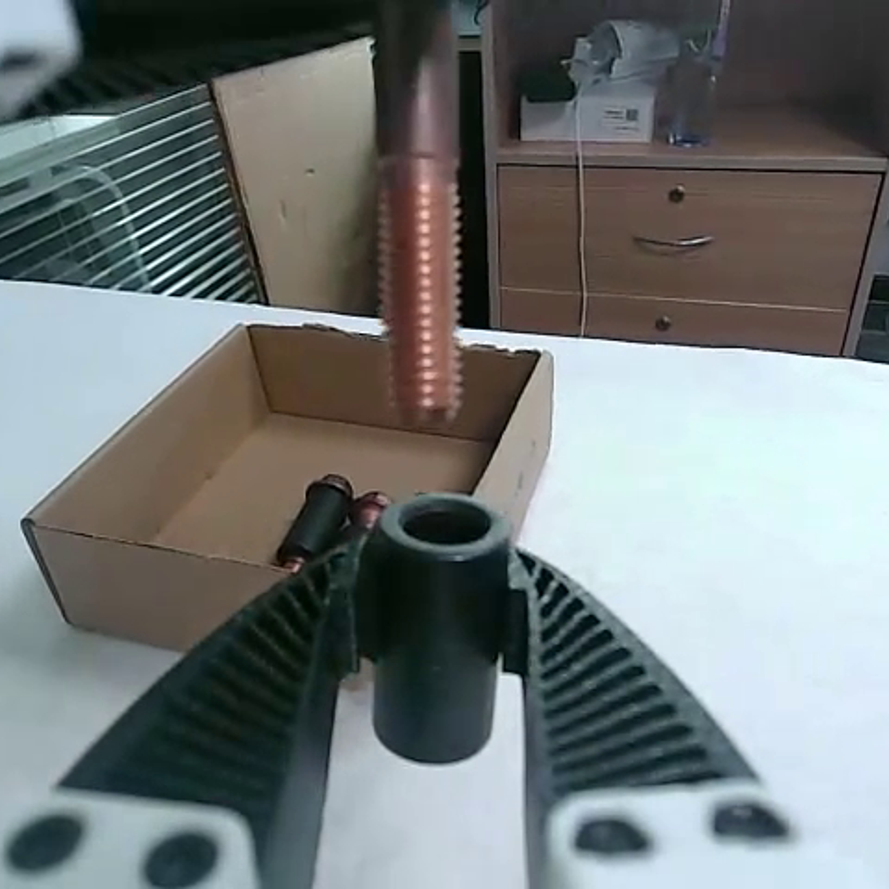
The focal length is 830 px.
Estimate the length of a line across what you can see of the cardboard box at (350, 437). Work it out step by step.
Real size ≈ 21.1 cm
Edges: (34, 552), (553, 364)
Size in the image = √((553 - 34)² + (552 - 364)²) = 552 px
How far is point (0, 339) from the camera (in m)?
0.516
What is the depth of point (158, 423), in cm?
33.6
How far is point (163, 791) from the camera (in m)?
0.082
